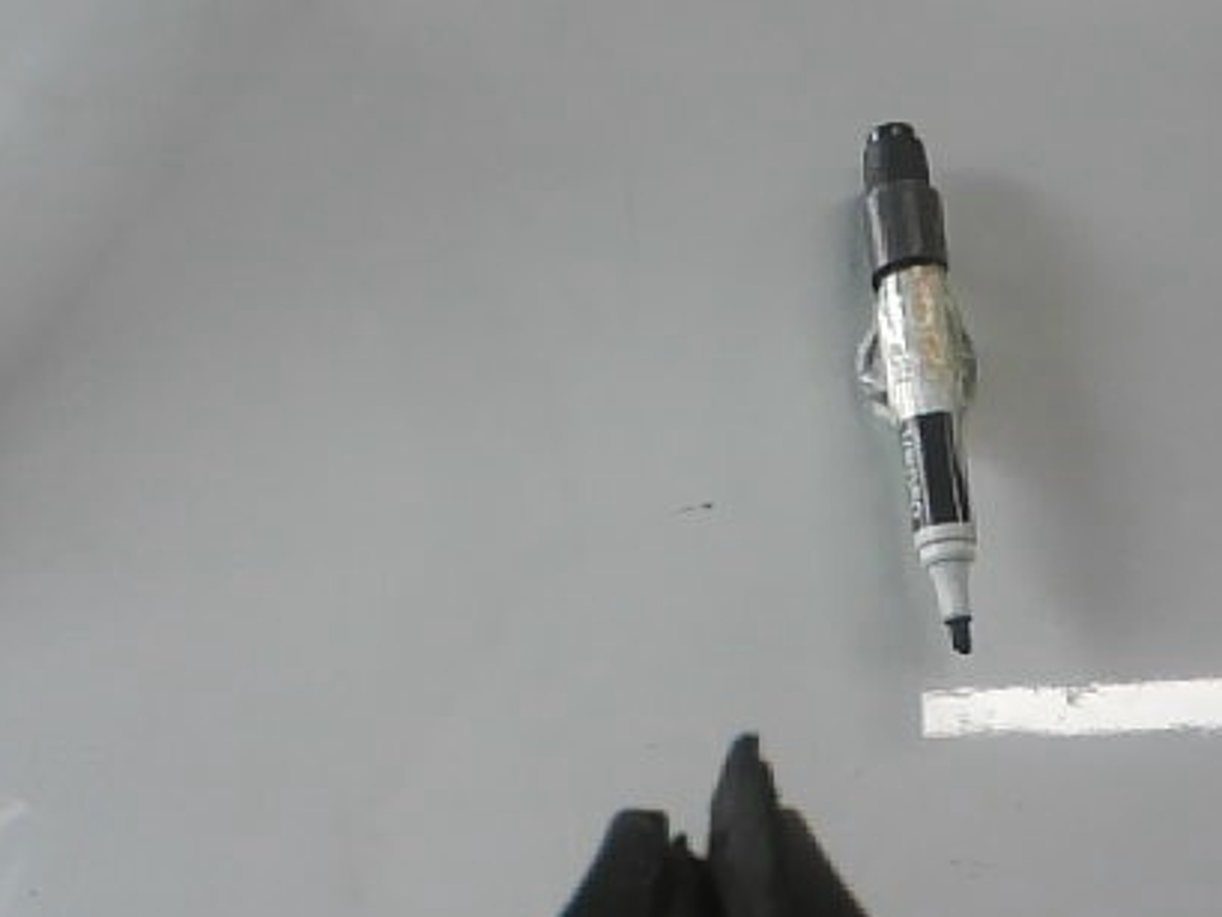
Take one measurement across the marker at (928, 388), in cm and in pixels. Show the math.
Real size ≈ 2.8 cm
Endpoints: (864, 388), (972, 388)
Size in pixels = 972 − 864 = 108 px
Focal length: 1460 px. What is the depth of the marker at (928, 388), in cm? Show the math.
Depth = focal length × real size / size in pixels = 1460 × 2.8 / 108 = 37.9 cm
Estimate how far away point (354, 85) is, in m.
0.414
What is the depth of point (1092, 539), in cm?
37.1
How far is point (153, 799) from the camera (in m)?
0.379
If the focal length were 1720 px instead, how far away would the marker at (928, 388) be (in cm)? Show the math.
Depth = focal length × real size / size in pixels = 1720 × 2.8 / 108 = 44.6 cm
